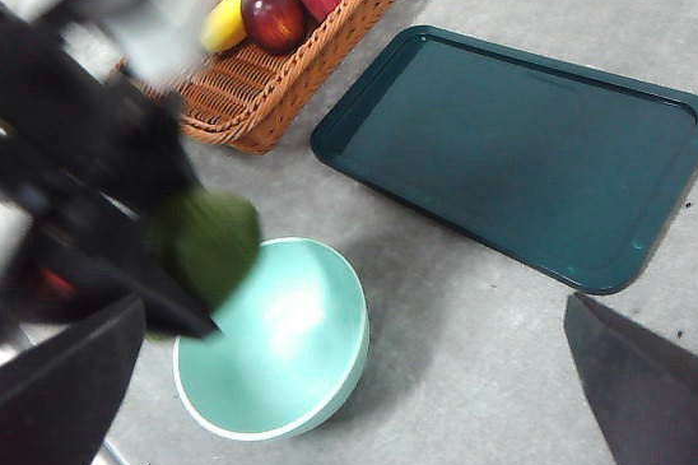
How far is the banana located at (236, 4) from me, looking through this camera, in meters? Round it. That's 0.55 m.
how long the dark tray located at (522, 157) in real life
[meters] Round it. It comes to about 0.27 m.
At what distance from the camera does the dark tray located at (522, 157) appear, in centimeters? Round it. Looks like 41 cm.
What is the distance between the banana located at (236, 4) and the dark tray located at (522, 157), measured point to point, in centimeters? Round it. Somewhere around 31 cm.
